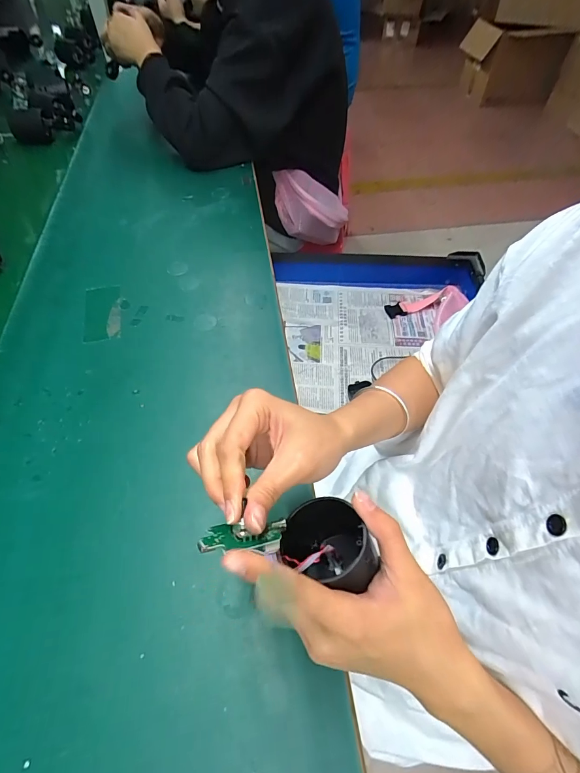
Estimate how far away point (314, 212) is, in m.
0.851
